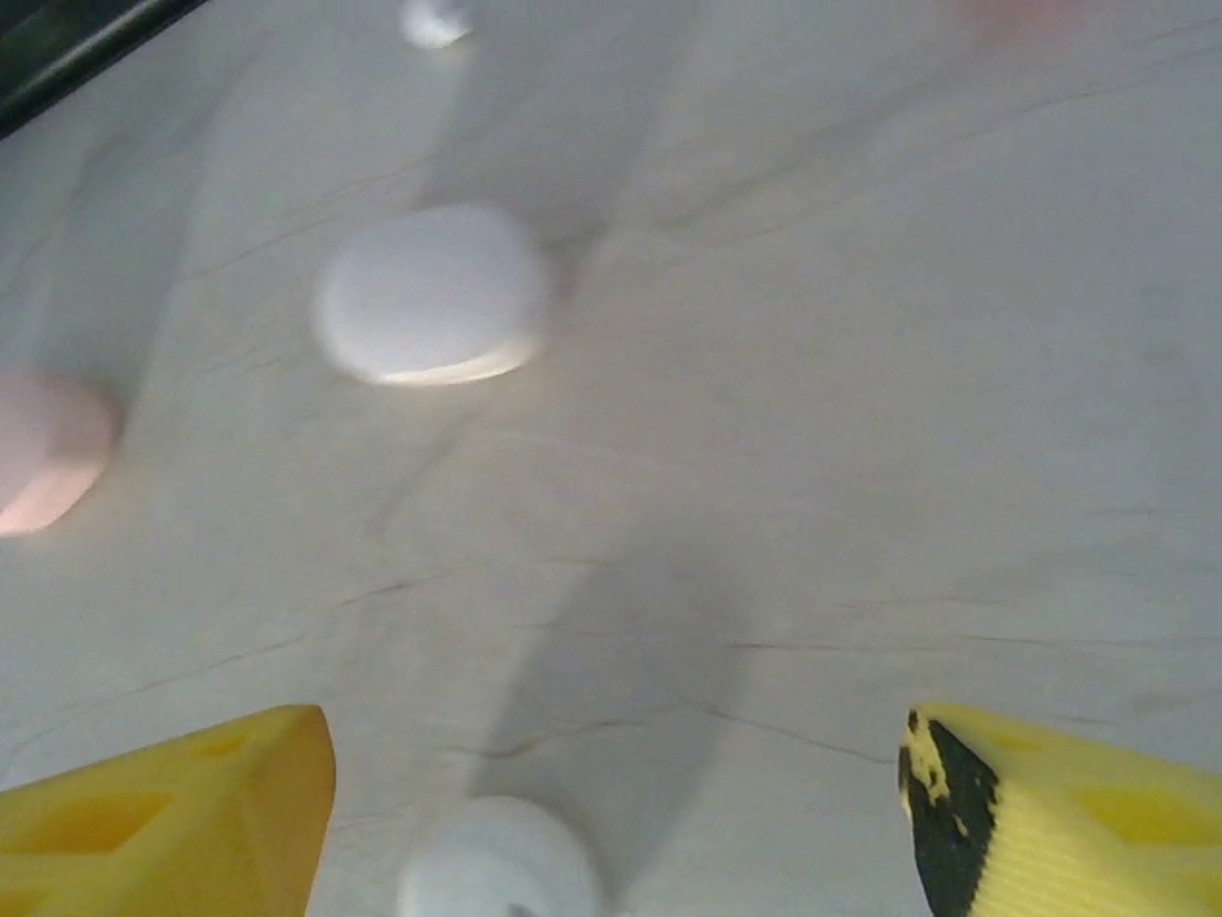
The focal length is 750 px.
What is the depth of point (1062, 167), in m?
0.162
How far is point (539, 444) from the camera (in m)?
0.196
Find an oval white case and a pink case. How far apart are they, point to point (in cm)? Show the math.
Oval white case: pixel (434, 291), depth: about 18.0 cm
Pink case: pixel (39, 449), depth: about 22.2 cm
Offset across the image: about 13.4 cm
Depth offset = 22.2 - 18.0 = 4.2 cm
Distance = sqrt(offset across the image^2 + depth offset^2) = sqrt(13.4^2 + 4.2^2) = 14.0 cm
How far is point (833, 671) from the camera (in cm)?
17.0
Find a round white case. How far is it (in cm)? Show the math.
Position in the image: (501, 866)
Edges: (407, 856), (589, 856)
Size in the image = 589 - 407 = 182 px
True size: about 4.5 cm
Depth = focal length * true size / size in the image = 750 * 4.5 / 182 = 18.5 cm
